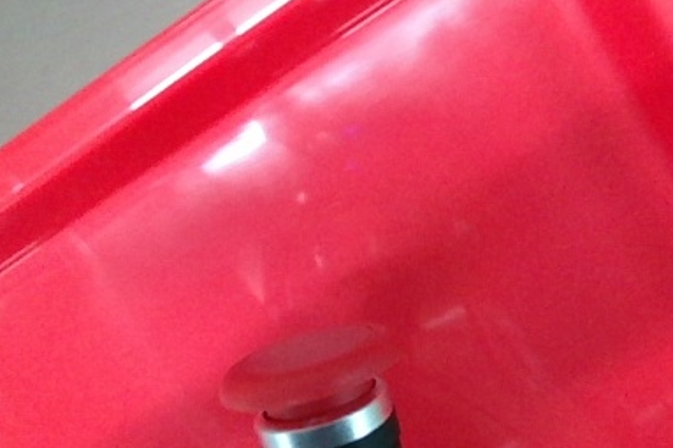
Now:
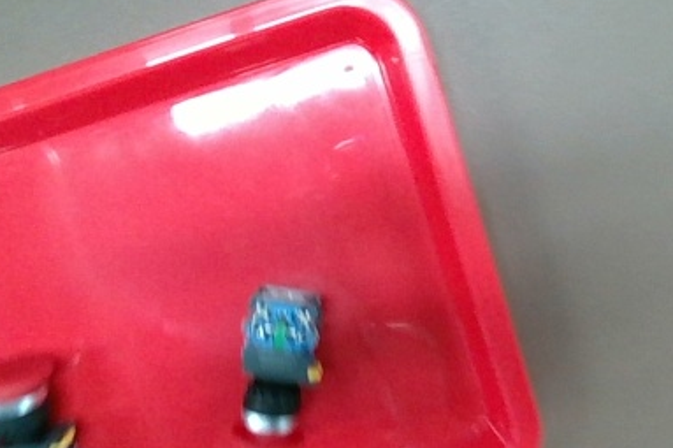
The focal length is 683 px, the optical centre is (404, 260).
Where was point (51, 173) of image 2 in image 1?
[100, 265]
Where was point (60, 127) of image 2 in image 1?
[96, 192]
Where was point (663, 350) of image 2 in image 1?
out of view
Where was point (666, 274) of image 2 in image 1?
out of view
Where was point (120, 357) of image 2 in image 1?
out of view
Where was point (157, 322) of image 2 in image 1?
hidden
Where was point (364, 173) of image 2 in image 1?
[561, 135]
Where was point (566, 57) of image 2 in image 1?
out of view
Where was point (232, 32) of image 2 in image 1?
out of view
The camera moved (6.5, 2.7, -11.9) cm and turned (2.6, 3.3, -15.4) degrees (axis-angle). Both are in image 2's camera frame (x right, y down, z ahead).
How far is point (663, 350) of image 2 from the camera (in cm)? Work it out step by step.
Match in image 1: out of view, so can't triangulate
Depth by eye ~ 36.7 cm
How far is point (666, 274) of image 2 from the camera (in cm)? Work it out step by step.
Match in image 1: out of view, so can't triangulate
Depth by eye ~ 35.9 cm
